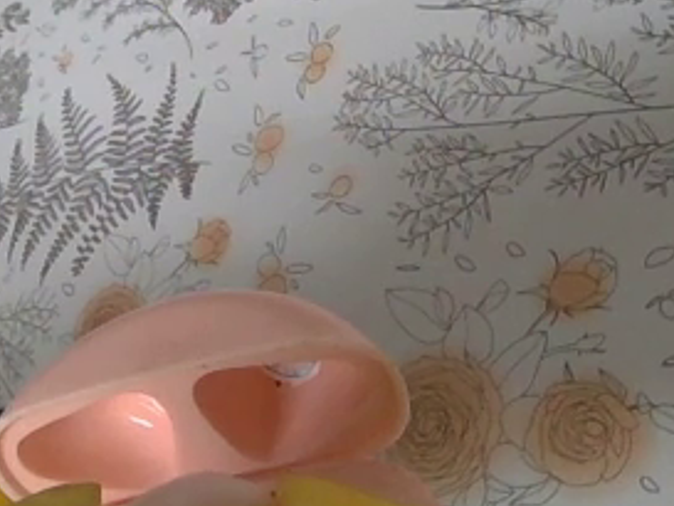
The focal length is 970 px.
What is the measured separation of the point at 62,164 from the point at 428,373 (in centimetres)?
22.1

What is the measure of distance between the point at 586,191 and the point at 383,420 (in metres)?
0.187

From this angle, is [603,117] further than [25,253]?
No

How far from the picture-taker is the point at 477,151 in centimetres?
30.5

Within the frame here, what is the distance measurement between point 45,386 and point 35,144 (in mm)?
370

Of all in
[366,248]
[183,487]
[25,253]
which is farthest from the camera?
[25,253]

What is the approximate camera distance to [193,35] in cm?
40.8

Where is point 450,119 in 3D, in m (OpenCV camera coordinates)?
(0.036, -0.043, 0.315)

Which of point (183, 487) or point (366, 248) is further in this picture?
point (366, 248)

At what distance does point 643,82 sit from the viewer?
11.11 inches

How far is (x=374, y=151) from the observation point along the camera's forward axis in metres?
0.328

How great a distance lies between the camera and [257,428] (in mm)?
111

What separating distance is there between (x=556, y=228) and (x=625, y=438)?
60mm

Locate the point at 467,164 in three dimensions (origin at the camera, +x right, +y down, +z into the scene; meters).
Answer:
(0.039, -0.028, 0.306)

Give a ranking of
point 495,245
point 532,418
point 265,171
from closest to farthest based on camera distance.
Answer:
point 532,418 → point 495,245 → point 265,171

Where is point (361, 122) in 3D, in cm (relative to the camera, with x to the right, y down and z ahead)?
(0.8, -4.5, 33.6)

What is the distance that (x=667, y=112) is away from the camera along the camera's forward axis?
10.83 inches

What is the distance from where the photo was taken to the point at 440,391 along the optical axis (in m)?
0.285

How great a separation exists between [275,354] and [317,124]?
0.253 m

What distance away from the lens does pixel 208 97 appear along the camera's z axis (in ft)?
1.274

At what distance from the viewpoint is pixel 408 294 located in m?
0.301

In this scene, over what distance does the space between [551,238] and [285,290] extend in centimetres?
9.2

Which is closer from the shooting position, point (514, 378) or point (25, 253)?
point (514, 378)
